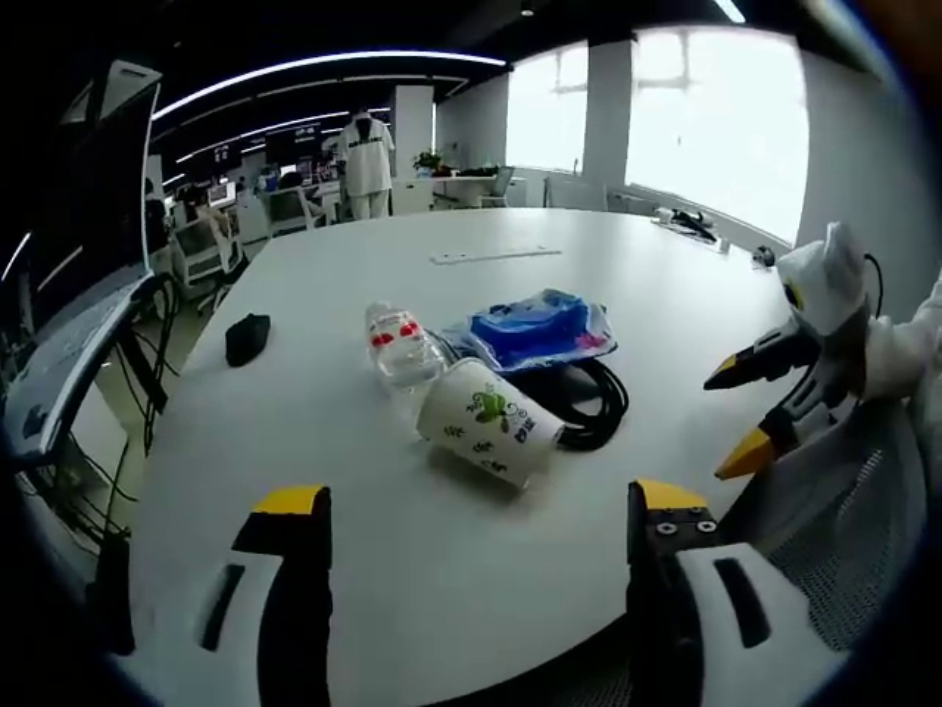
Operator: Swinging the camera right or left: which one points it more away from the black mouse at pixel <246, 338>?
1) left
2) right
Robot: 2
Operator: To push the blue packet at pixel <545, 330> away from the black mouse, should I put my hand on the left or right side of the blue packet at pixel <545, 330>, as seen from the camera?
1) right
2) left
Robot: 2
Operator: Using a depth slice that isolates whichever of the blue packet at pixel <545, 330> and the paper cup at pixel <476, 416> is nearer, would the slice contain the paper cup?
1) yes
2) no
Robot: 1
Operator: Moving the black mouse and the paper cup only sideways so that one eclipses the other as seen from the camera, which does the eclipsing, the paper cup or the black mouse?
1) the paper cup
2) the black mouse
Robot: 1
